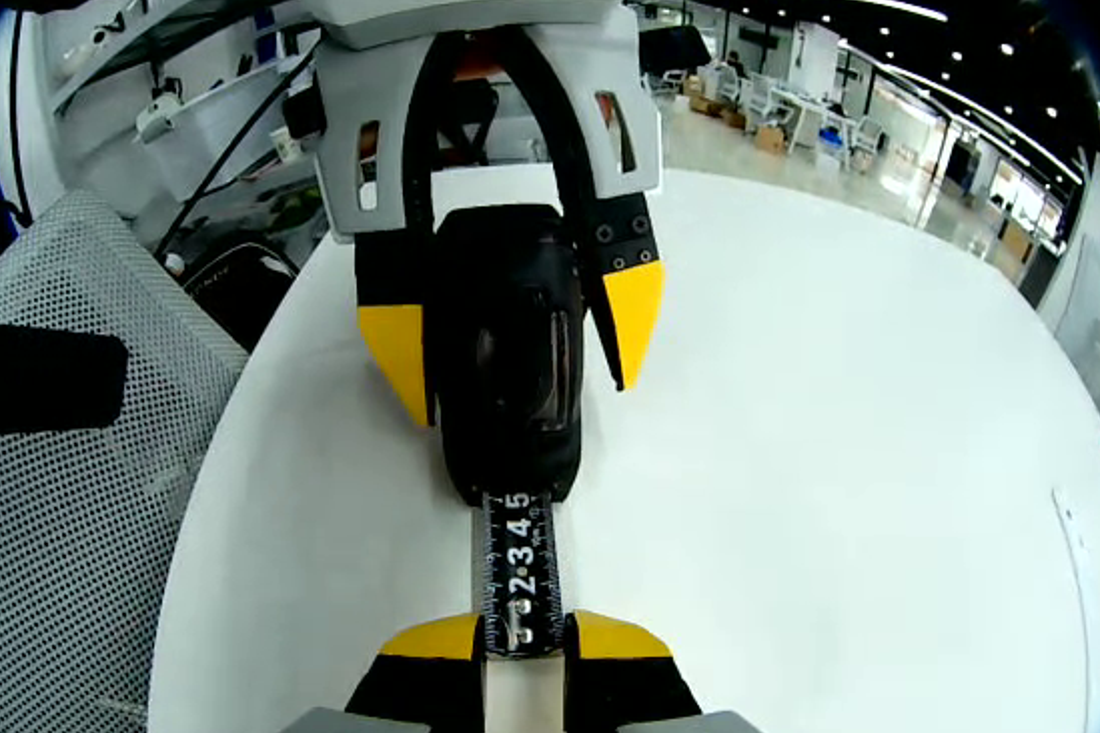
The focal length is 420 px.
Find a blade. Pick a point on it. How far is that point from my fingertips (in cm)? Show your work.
Where the fingertips would meet: at (539, 597), depth ≈ 12.5 cm
Blade: at (521, 567), depth ≈ 12.5 cm
Forward = object depth - fingertip depth = 12.5 - 12.5 = 0.0 cm
Right of the fingertips ≈ -0.6 cm
Down from the fingertips ≈ -1.1 cm
Straight-line distance = sqrt(forward^2 + right^2 + down^2) = sqrt(0.0^2 + (-0.6)^2 + (-1.1)^2) = 1.3 cm
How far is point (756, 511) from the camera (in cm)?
14.9
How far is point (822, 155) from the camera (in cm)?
284.8
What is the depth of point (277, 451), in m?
0.177
